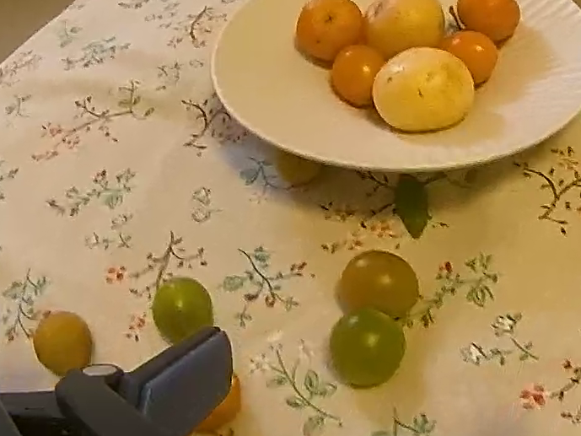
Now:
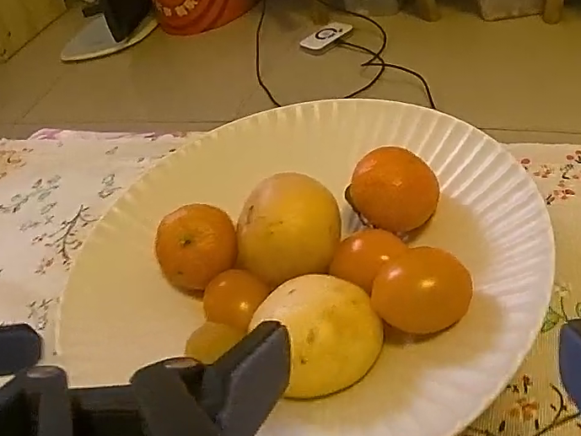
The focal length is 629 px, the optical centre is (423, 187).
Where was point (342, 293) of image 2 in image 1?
[450, 58]
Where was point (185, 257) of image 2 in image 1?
[326, 30]
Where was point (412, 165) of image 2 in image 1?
out of view
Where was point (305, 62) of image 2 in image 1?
out of view
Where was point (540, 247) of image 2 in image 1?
out of view
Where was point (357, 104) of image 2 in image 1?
out of view
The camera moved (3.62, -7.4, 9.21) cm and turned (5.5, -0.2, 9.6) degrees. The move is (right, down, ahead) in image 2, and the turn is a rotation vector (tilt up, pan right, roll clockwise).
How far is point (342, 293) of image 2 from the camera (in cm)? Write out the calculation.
Match in image 1: (450, 58)
Lens distortion: small
Without the rotation = (450, 58) rotated by (-5.5, 0.2, -9.6) degrees = (435, 117)
Disparity in y = 117 - 293 = -176 px
Pixels from centre = 117 - 187 = -70 px
Depth = (focal length × move down - pixels from centre × move ahead) / disparity = (629 × (-7.4) - (-70) × 9.21) / (-176) = (-4654.6 - (-644.7)) / (-176) = -4009.9 / (-176) = 22.8 cm
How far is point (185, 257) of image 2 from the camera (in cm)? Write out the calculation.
Match in image 1: (326, 30)
Lens distortion: too large to triangulate
Estimated depth ≈ 25.0 cm
